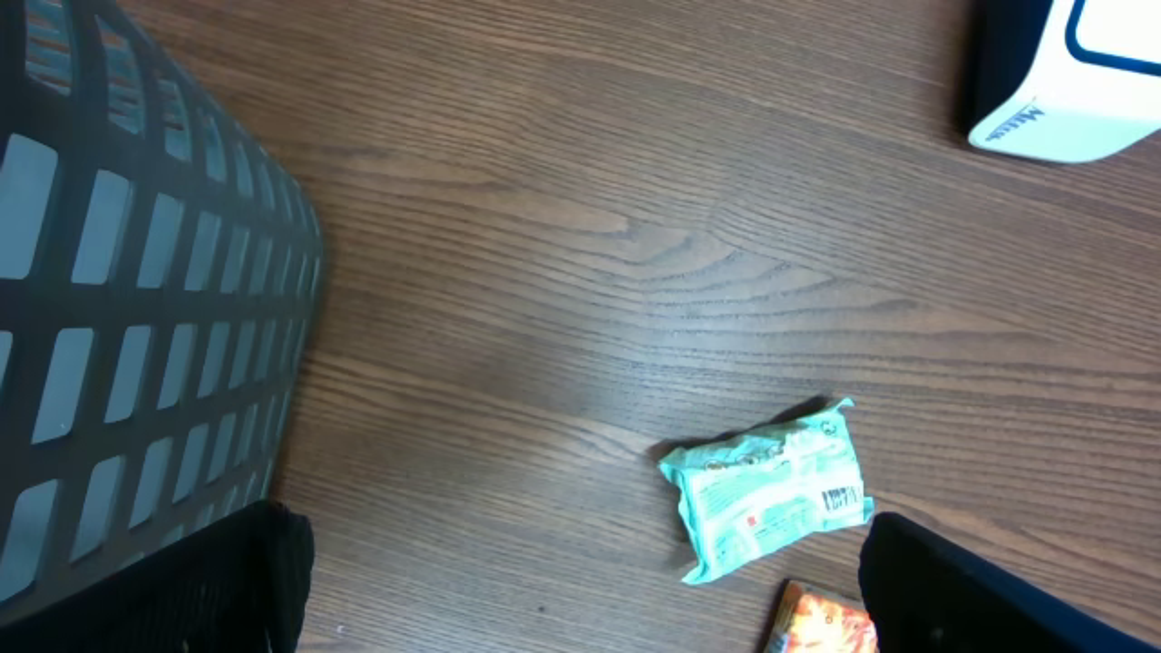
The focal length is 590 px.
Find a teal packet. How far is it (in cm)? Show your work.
Position in the image: (768, 483)
Edges: (750, 431), (784, 546)
Apparent size = √((784 − 750)² + (546 − 431)²) = 120 px
Real size ≈ 6.9 cm
Depth = focal length × real size ÷ apparent size = 590 × 6.9 ÷ 120 = 33.9 cm
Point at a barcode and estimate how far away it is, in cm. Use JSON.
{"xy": [840, 497], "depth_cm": 34.3}
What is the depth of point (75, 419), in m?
0.14
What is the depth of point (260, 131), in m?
0.34
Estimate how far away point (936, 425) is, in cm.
36.9
